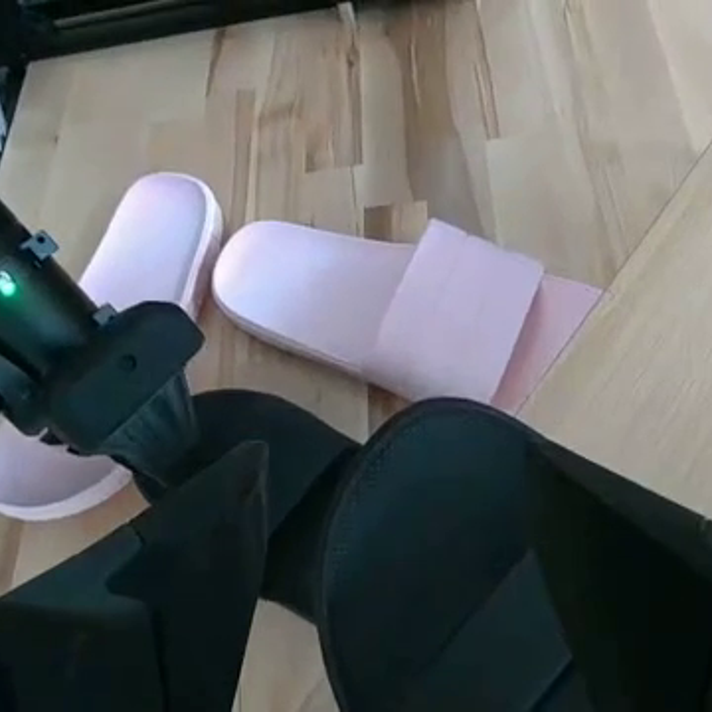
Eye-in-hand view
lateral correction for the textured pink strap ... right
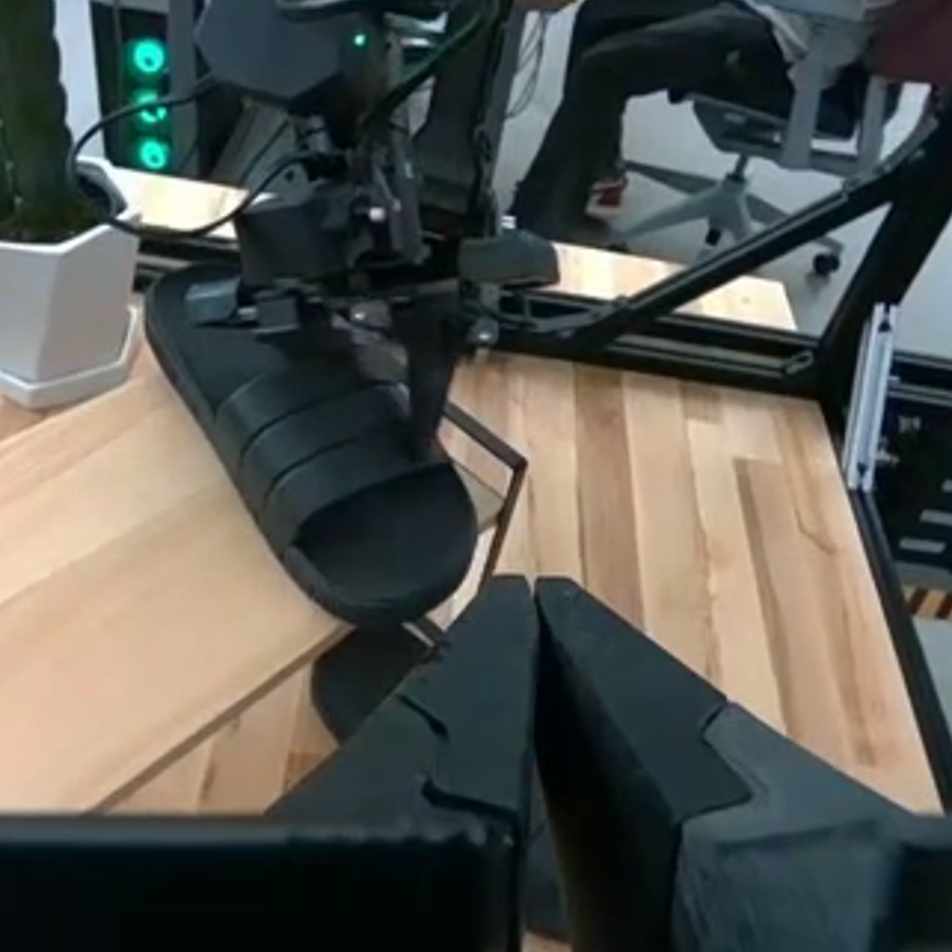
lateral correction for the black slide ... left
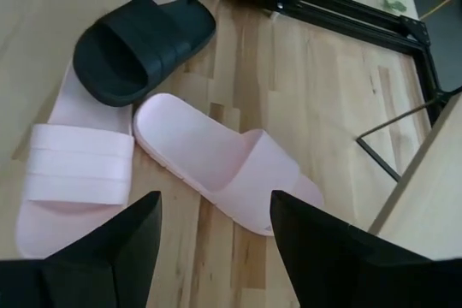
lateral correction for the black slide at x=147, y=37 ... left
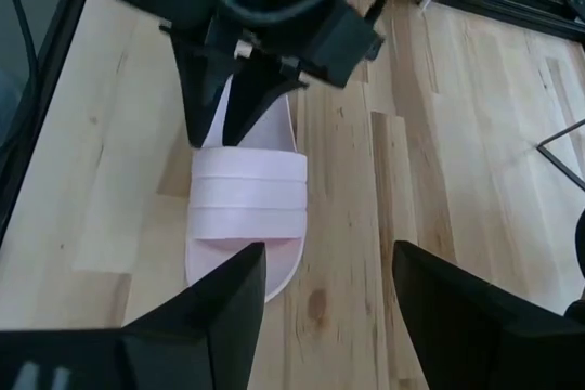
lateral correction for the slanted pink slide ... left
